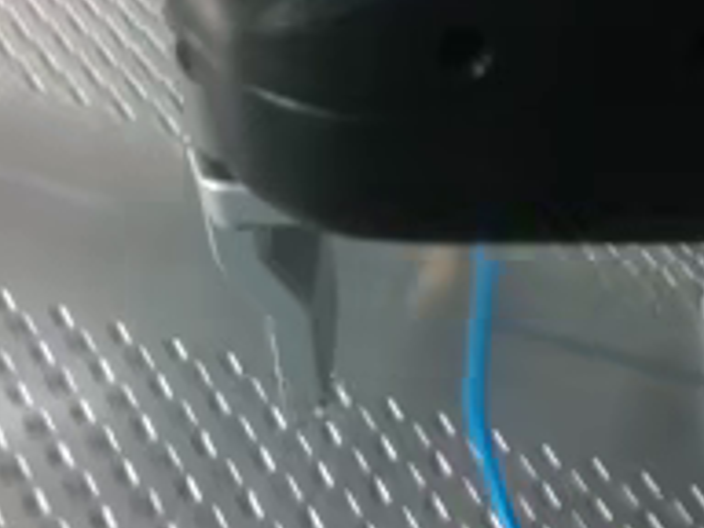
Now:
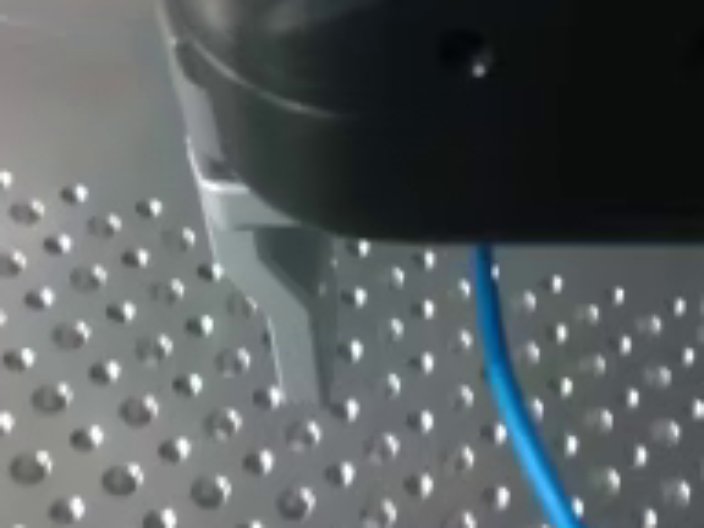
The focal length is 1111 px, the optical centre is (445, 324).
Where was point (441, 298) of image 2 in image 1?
[455, 467]
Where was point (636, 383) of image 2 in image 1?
out of view
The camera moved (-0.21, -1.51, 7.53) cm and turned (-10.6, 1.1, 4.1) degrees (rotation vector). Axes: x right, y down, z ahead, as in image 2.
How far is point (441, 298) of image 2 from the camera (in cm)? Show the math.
Match in image 1: (455, 467)
Lens distortion: small
Corrected for the turn = (455, 467) rotated by (10.6, -1.1, -4.1) degrees = (436, 260)
Shift in y = 260 - 298 = -38 px
Pixels from centre = 260 - 324 = -64 px
Depth = (focal length * move down - pixels from centre * move ahead) / shift = (1111 * (-1.51) - (-64) * 7.53) / (-38) = (-1677.61 - (-481.92)) / (-38) = -1195.69 / (-38) = 31.5 cm
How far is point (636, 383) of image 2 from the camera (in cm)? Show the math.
Match in image 1: out of view, so can't triangulate
Estimated depth ~ 31.8 cm
